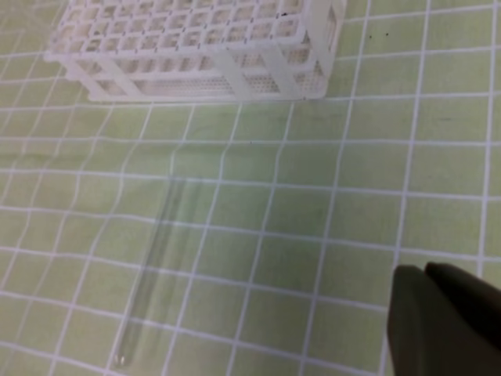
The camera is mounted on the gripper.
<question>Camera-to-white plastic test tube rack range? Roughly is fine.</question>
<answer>Around 0.40 metres.</answer>
